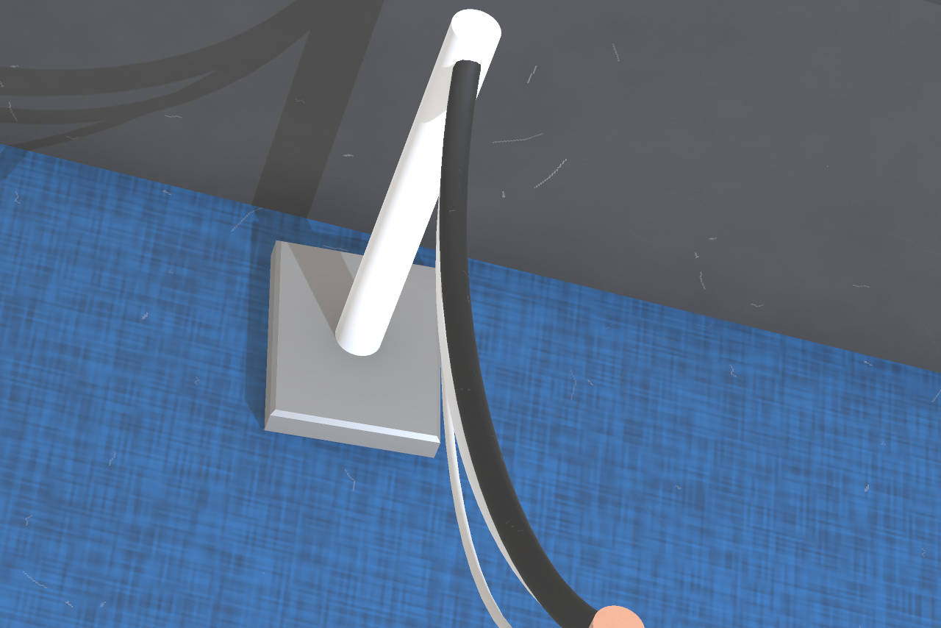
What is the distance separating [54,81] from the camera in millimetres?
1751

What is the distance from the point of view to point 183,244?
177.5 centimetres

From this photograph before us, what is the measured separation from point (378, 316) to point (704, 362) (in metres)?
0.18

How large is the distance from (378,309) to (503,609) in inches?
5.69

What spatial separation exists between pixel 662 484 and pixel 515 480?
0.07 meters

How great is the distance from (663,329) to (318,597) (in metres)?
0.25

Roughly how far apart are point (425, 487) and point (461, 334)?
0.22m

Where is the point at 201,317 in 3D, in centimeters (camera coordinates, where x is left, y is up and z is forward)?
(12.2, -0.1, 175.0)

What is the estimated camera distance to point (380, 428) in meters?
1.72

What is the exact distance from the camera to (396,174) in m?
1.66

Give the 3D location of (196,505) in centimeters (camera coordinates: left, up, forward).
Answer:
(11.9, -8.3, 168.0)

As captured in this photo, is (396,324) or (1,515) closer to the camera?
(1,515)

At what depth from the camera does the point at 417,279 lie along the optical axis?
1779 mm

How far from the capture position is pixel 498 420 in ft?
5.76

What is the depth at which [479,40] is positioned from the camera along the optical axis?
62.72 inches

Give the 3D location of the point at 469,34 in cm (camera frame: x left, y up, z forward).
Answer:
(0.0, 11.5, 159.4)

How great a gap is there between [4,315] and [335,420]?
15.5cm

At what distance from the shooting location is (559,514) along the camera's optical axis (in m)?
1.73

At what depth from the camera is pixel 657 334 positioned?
1817 mm
